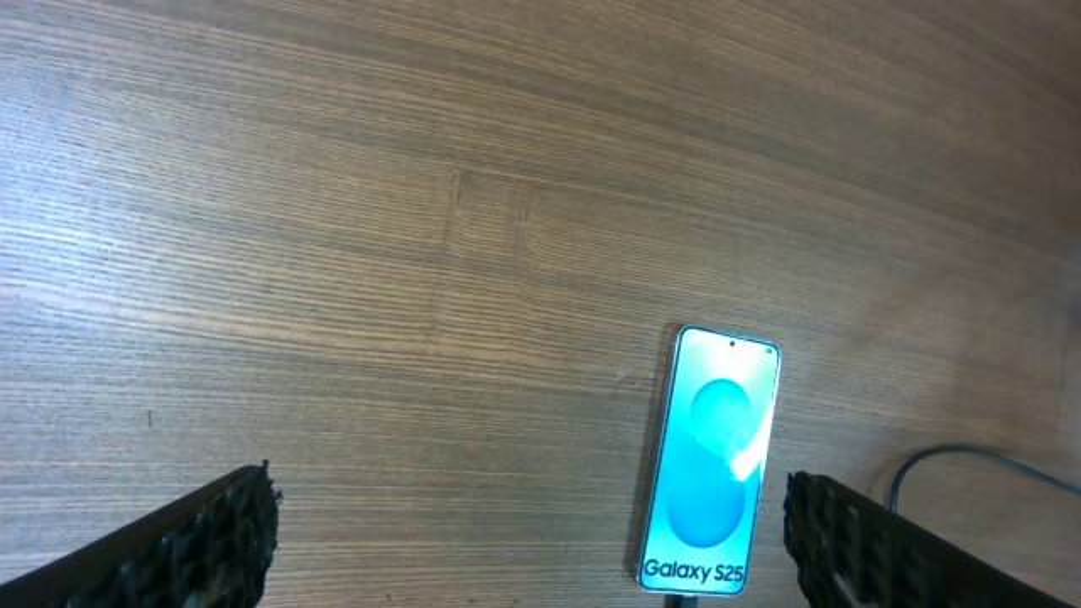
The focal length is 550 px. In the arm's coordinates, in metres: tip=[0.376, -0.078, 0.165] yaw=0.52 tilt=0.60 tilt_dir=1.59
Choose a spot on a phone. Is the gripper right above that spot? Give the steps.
Phone: at (727, 365)
Going straight down, the gripper lands at: (424, 396)
Gap right in the image ≈ 0.168 m
Gap up in the image ≈ 0.013 m
Image right, in the arm's axes = (cos(yaw), sin(yaw)) = (cos(0.52), sin(0.52)) = (0.868, 0.497)
Image up, in the arm's axes = (-sin(yaw), cos(yaw)) = (-0.497, 0.868)
Move = gap right * image right + gap up * image up = 0.168 * (0.868, 0.497) + 0.013 * (-0.497, 0.868) = (0.139, 0.095) m
Goal = tip + move = (0.376, -0.078) + (0.139, 0.095) = (0.515, 0.017) m
Length of the move = sqrt(0.139^2 + 0.095^2) = 0.168 m
Lined up (within 0.02 m)? 0.168 >= 0.02, so no
